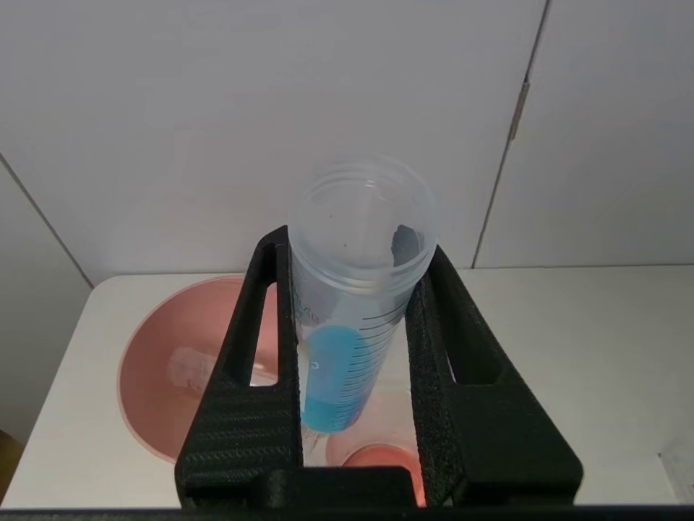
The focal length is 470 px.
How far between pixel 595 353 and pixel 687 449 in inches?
3.51

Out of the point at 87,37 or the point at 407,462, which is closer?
the point at 87,37

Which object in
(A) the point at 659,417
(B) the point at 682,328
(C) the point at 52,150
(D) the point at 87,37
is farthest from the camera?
(B) the point at 682,328

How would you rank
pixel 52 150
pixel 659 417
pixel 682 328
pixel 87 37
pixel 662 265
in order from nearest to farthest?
1. pixel 87 37
2. pixel 52 150
3. pixel 659 417
4. pixel 682 328
5. pixel 662 265

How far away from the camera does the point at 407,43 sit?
29.7 centimetres

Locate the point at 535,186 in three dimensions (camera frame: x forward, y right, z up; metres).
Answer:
(0.394, 0.153, 0.061)

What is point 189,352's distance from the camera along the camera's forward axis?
1.235 ft

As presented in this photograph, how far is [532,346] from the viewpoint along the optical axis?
0.423 metres

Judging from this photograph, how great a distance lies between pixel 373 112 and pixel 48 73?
22.6 cm

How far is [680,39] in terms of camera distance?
0.991 feet

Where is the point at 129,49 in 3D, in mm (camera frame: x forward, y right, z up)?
(290, -142, 137)

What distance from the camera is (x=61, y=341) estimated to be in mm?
586

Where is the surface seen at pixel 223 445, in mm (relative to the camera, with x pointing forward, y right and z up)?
(68, -19, -28)

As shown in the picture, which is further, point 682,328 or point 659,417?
point 682,328

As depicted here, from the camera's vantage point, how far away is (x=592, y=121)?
34.8 cm

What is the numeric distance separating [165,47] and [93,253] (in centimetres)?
24.4

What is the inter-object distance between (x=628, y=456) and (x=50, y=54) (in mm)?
496

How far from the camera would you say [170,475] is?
0.357m

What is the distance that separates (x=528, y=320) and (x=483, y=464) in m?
0.401

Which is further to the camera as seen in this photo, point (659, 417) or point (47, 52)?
point (659, 417)

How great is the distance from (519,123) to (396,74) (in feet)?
0.330

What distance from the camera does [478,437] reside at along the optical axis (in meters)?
0.071

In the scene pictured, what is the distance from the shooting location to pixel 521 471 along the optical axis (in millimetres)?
66
